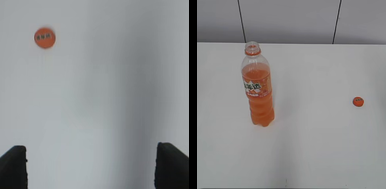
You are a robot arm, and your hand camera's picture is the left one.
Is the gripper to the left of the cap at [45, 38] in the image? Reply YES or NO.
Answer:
NO
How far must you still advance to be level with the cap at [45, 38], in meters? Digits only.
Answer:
0.30
